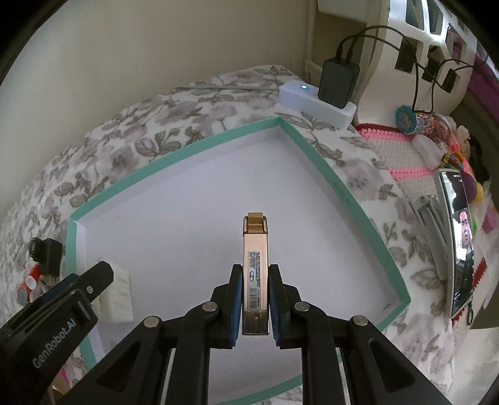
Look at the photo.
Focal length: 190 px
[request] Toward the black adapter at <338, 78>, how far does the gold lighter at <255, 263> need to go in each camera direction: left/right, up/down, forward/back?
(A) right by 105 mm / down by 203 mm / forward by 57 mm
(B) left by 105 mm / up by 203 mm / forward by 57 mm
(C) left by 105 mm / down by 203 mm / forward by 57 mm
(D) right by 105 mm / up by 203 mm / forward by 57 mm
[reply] D
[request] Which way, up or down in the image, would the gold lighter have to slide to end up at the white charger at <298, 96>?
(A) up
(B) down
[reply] A
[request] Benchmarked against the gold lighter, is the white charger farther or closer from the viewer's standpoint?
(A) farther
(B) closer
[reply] A
